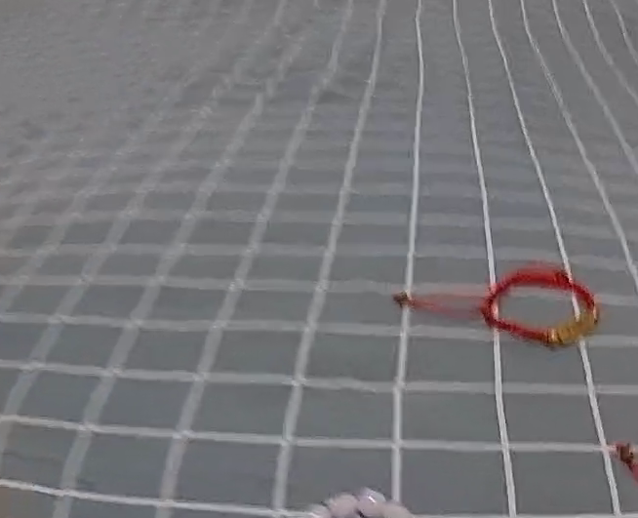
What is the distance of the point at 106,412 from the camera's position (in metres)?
0.281

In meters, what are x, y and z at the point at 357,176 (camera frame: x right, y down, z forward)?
(0.029, -0.064, 0.457)

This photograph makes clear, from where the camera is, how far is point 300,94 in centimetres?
58.7

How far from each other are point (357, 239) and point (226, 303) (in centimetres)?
9.8

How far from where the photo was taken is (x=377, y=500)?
0.763 feet

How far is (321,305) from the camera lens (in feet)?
1.107

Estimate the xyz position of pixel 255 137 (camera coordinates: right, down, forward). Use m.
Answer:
(-0.055, -0.108, 0.517)

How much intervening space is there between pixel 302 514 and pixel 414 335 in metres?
0.121

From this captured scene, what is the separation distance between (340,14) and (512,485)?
0.700 m

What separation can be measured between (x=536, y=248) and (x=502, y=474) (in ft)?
0.597

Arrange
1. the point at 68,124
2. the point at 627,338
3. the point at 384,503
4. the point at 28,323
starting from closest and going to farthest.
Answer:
the point at 384,503, the point at 627,338, the point at 28,323, the point at 68,124

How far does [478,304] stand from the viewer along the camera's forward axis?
0.333m

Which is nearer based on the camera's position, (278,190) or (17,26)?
(278,190)

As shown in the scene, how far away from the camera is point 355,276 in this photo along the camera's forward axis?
0.358 m

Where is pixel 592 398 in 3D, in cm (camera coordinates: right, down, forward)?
(13.9, 6.5, 27.7)

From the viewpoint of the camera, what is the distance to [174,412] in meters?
0.280

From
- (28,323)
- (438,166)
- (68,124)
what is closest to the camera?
(28,323)

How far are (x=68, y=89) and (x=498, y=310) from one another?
1.875ft

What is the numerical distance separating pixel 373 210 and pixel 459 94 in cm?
24.4

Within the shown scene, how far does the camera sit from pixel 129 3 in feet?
2.816

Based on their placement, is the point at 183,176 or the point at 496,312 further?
the point at 183,176

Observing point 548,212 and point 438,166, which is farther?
point 438,166

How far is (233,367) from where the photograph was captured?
302 mm
